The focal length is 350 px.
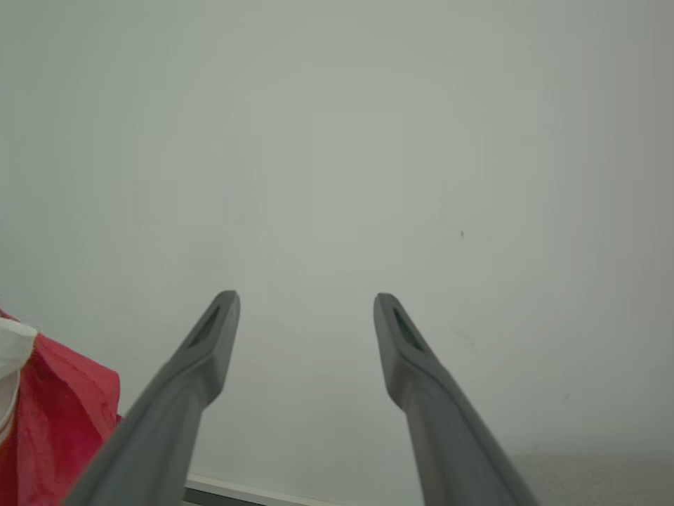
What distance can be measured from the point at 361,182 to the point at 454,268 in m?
0.193

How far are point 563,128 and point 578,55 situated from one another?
3.59 inches

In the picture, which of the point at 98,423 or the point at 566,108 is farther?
the point at 566,108

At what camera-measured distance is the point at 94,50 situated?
1.899 ft

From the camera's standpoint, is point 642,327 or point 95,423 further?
point 642,327

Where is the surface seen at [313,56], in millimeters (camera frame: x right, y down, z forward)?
(-36, -290, 525)

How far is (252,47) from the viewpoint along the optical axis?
1.761 feet

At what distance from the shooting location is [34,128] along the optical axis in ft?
2.042

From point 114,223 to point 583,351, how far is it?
0.819 metres

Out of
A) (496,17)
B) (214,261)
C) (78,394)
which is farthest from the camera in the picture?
(214,261)

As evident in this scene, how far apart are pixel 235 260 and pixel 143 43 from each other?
1.276ft

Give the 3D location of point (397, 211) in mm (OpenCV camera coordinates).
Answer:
(90, -64, 537)

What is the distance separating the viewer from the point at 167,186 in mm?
594

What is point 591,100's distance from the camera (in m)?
0.474

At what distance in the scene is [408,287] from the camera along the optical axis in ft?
1.801

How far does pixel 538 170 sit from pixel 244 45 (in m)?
0.469

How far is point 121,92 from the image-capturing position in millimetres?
583

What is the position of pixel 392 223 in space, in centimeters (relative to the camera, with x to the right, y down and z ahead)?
(8.2, -4.5, 54.1)

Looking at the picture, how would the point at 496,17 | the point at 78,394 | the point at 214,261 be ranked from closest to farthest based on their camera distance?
the point at 78,394, the point at 496,17, the point at 214,261

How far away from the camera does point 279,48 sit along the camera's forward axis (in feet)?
1.741

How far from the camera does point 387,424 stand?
586 millimetres

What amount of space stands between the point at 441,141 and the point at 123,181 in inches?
21.45

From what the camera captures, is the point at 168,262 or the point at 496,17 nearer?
the point at 496,17
